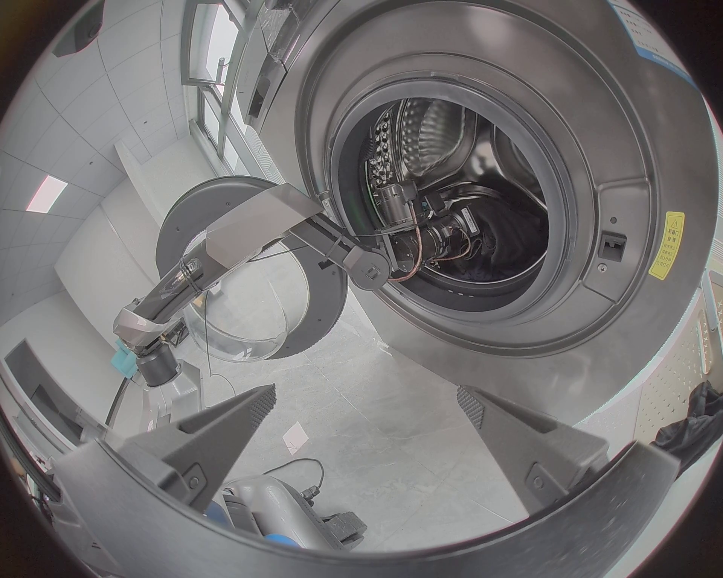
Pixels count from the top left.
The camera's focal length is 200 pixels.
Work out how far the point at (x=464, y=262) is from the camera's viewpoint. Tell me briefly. 0.301 metres, roughly.
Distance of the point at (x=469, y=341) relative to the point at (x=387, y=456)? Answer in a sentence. The distance is about 0.372 metres.
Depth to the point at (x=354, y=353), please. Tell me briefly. Somewhere near 0.721 metres.
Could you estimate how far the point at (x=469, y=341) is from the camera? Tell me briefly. 0.307 metres or so.
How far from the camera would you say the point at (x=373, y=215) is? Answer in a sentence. The camera is 0.359 metres from the point at (x=373, y=215).
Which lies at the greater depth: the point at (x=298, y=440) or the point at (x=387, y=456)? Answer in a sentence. The point at (x=298, y=440) lies farther out.
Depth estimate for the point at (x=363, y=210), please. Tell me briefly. Looks like 0.340 metres.
